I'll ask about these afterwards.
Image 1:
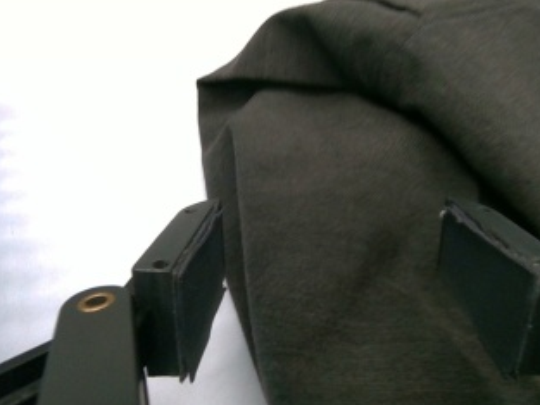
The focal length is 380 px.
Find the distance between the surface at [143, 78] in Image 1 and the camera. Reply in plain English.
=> The camera is 227 millimeters from the surface at [143, 78] in Image 1.
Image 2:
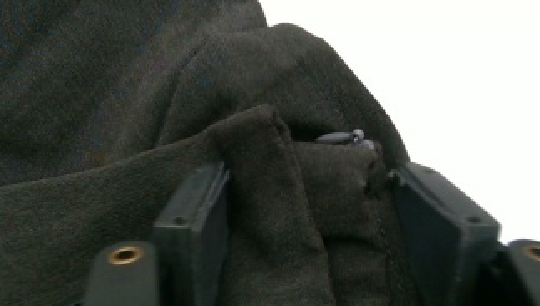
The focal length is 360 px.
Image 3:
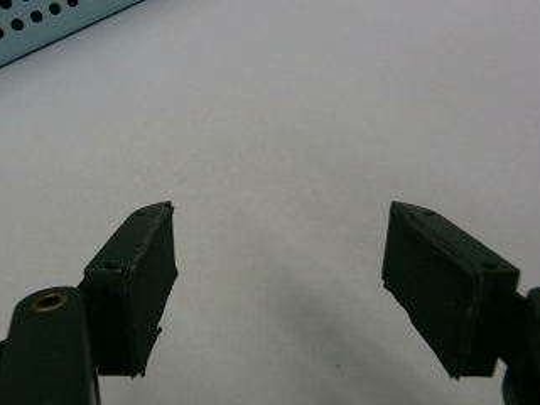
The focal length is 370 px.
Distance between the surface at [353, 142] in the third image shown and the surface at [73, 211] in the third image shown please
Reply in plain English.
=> They're about 150 millimeters apart.
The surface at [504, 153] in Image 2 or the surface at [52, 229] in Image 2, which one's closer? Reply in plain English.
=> Closer: the surface at [52, 229] in Image 2
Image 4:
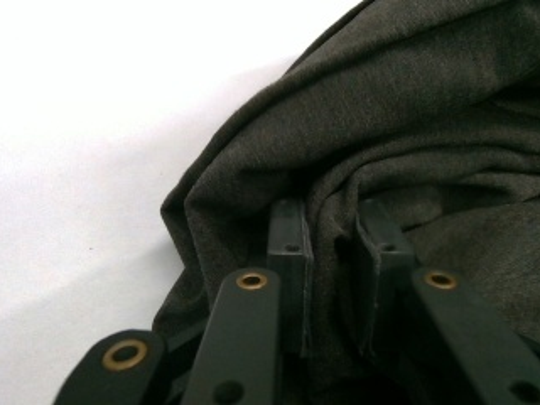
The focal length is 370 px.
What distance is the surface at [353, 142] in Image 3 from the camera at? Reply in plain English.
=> I'd estimate 201 millimeters.
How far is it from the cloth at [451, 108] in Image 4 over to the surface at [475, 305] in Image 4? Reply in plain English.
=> 62 millimeters
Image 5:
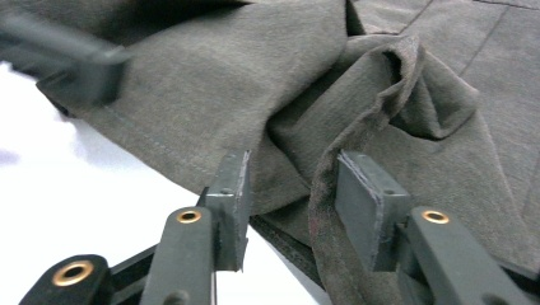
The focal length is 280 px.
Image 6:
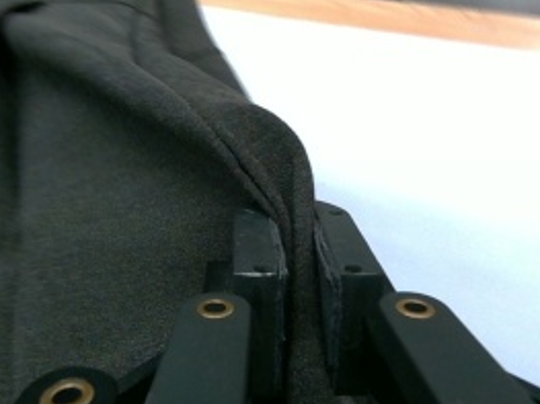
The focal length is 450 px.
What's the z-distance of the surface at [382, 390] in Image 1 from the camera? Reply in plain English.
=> Roughly 89 millimeters.
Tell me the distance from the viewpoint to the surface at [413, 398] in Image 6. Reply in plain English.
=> It's roughly 56 millimeters from the lens.
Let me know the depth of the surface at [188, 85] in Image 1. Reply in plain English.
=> That's 221 millimeters.
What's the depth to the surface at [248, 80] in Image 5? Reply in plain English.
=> Somewhere near 134 millimeters.
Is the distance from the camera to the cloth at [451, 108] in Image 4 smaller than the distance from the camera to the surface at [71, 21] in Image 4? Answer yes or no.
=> yes
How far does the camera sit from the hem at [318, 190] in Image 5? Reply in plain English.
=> 98 millimeters or so.
